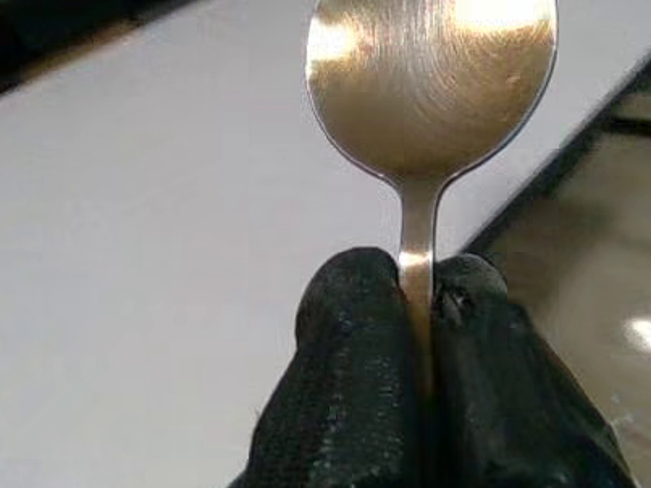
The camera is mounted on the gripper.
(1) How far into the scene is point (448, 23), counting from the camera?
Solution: 11.0 centimetres.
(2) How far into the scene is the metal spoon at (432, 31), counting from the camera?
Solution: 11.1 centimetres.
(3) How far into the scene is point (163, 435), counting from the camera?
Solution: 27.0 centimetres.
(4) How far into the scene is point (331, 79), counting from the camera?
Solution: 11.8 centimetres.
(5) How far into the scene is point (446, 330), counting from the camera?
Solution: 8.0 centimetres.
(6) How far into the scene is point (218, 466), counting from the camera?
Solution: 25.0 centimetres.
